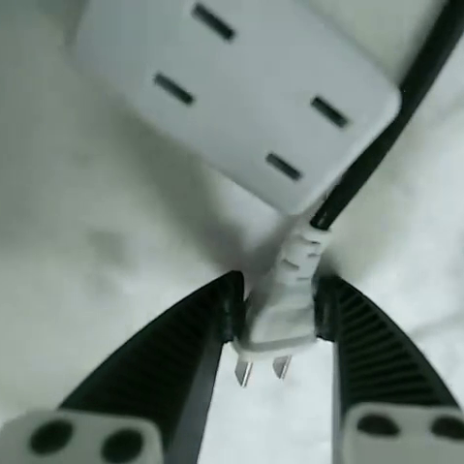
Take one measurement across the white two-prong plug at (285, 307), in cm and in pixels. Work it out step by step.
Real span: about 1.8 cm
Edges: (249, 296), (314, 317)
Span in the image = sqrt((314 - 249)^2 + (317 - 296)^2) = 68 px
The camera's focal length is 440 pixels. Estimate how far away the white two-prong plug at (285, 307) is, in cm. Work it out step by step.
Distance from the camera = focal length * real span / span in the image = 440 * 1.8 / 68 = 11.6 cm
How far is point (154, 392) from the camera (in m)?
0.085
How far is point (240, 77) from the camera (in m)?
0.076
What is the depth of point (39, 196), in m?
0.105
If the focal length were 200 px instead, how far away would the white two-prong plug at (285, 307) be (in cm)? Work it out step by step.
Distance from the camera = focal length * real span / span in the image = 200 * 1.8 / 68 = 5.3 cm
